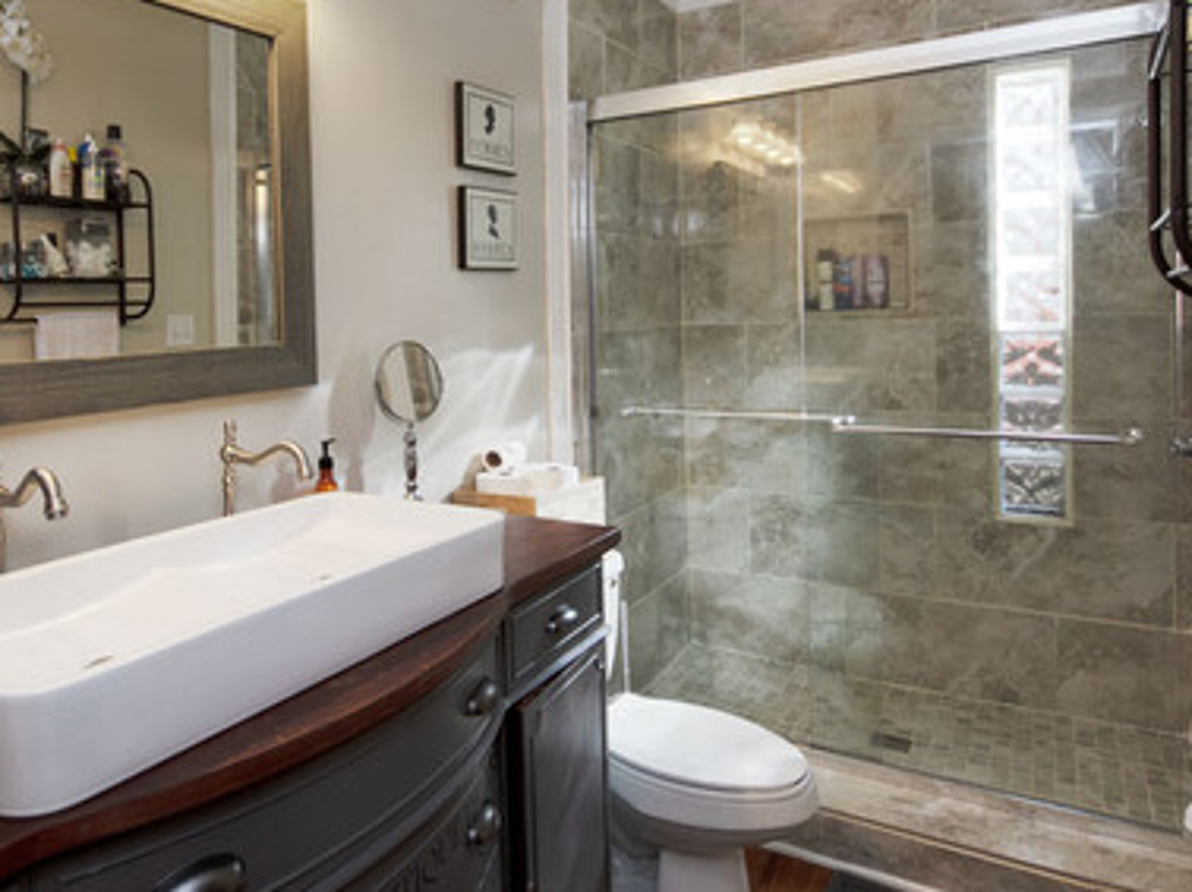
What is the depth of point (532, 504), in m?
2.168
